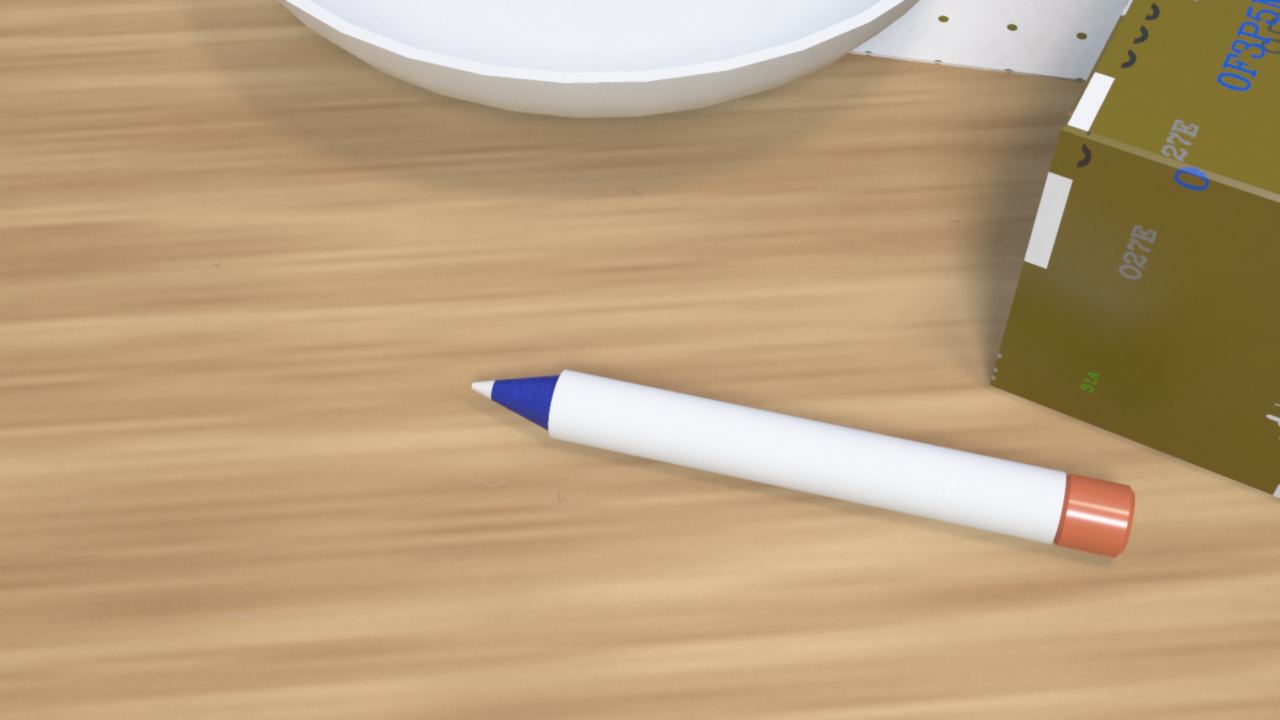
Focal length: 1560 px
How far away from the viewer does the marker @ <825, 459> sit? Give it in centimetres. 28.9cm.
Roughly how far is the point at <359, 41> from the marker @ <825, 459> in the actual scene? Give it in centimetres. 12.6cm.
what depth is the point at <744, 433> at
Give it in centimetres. 29.2cm.
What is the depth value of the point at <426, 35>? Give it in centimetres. 37.1cm.
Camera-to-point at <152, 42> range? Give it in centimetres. 38.2cm.
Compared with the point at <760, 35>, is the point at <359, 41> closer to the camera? Yes.
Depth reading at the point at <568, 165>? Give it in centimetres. 35.4cm.
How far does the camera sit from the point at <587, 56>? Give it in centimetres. 37.0cm.
